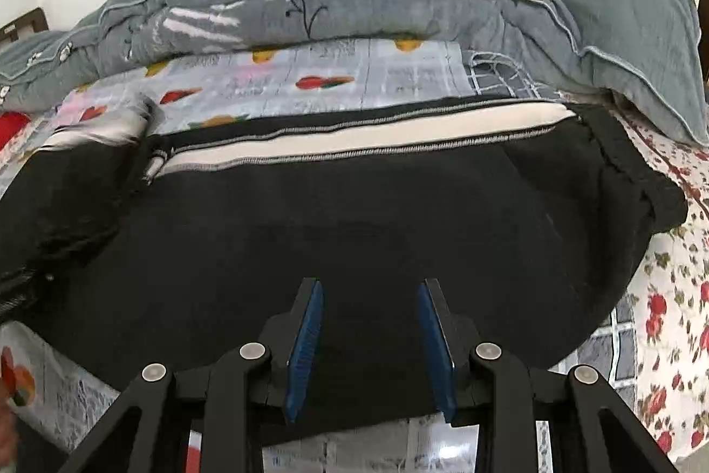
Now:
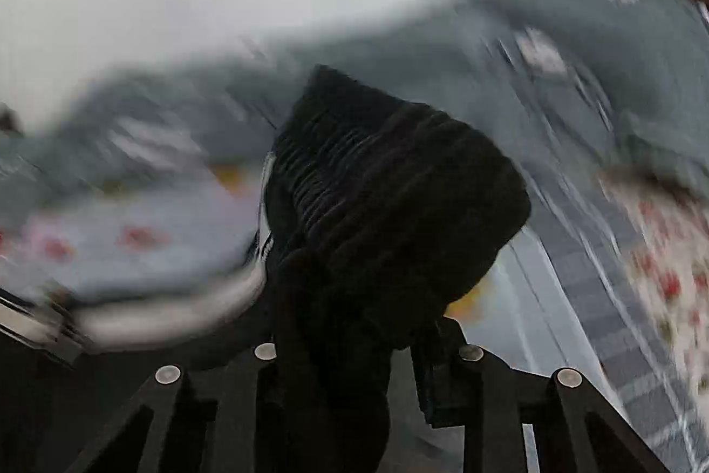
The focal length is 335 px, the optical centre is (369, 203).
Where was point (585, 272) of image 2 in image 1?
hidden
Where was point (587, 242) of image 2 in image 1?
hidden
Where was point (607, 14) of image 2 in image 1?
out of view
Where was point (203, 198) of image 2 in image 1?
[236, 67]
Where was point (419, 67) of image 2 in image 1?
out of view
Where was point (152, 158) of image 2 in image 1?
[196, 36]
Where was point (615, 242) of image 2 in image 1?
hidden
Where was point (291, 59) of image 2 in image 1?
out of view
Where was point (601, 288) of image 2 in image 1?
hidden
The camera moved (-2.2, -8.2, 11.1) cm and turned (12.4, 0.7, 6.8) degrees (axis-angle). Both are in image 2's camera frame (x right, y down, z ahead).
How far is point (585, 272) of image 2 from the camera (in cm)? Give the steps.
Match in image 1: hidden, so can't triangulate
Estimated depth: about 21.8 cm
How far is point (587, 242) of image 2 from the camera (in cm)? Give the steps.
Match in image 1: hidden, so can't triangulate
Estimated depth: about 24.6 cm
